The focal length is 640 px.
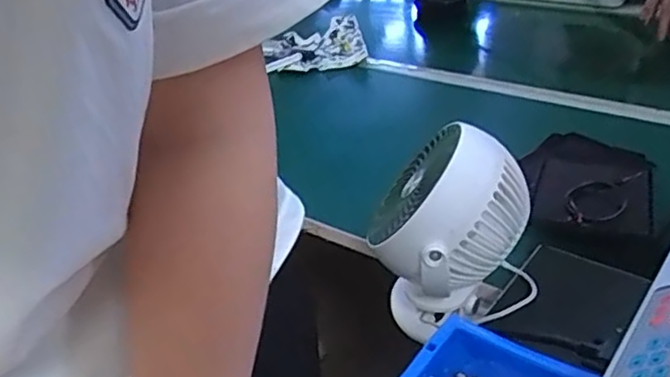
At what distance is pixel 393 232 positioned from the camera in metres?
0.541

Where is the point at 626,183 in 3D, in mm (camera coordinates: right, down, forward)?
(317, -5, 693)

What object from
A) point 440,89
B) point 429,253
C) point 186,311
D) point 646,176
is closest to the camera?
point 186,311

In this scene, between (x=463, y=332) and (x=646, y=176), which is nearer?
(x=463, y=332)

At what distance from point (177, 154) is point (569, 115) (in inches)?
32.65

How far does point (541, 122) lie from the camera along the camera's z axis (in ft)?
3.303

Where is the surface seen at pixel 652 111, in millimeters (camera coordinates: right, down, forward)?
(447, -108, 896)

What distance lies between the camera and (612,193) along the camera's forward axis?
2.198ft

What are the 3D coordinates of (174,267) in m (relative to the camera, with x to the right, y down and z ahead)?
(-0.068, 0.034, 0.271)

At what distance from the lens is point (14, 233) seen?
0.678ft

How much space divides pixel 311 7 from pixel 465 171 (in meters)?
0.288

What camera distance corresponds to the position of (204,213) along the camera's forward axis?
0.268 meters

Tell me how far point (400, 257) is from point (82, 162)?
1.185 feet

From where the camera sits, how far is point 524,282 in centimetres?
58.3

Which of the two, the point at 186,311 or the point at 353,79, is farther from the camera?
the point at 353,79

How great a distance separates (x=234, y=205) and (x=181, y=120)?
4.3cm

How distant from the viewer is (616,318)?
0.593 metres

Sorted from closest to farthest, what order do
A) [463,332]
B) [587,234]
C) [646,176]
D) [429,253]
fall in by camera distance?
[463,332] < [429,253] < [587,234] < [646,176]

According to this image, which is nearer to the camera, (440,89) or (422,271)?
(422,271)

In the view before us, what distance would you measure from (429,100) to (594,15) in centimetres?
52.6

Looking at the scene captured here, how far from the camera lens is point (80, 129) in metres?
0.203

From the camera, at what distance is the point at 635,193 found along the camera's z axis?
2.208 feet

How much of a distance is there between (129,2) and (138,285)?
0.436 feet
